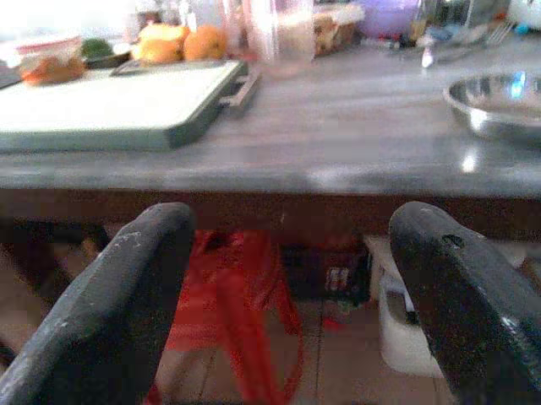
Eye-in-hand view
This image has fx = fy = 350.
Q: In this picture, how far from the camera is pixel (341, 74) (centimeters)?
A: 48.8 cm
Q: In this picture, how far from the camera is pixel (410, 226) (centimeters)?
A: 9.0 cm
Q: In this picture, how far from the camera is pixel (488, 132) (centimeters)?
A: 27.3 cm
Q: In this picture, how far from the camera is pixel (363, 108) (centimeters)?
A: 36.8 cm
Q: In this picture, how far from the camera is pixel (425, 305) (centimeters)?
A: 8.1 cm
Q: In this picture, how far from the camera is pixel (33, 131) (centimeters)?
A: 34.2 cm
